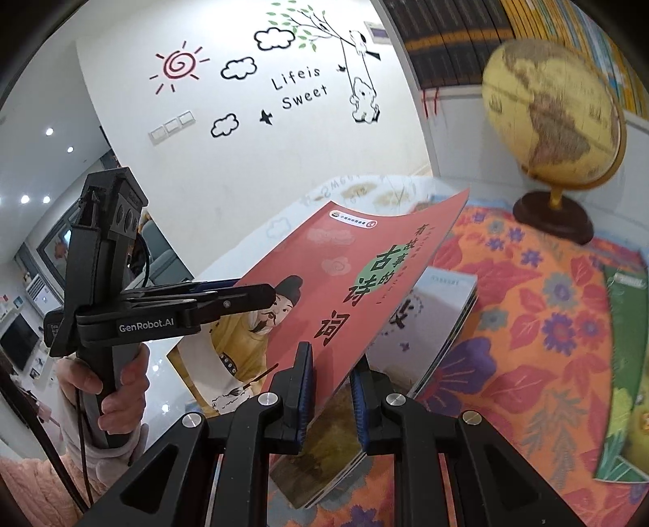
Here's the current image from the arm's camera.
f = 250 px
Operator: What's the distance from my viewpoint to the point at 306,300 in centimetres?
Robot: 18.7
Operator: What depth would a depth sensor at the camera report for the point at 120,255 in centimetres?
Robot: 13.4
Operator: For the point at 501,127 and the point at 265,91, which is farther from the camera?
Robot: point at 265,91
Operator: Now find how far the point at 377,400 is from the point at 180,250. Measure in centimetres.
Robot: 140.7
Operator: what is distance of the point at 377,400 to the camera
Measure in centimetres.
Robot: 7.8
